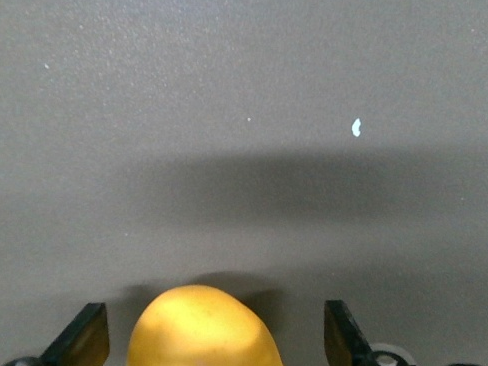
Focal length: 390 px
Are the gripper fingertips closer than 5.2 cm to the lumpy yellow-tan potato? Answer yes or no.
yes

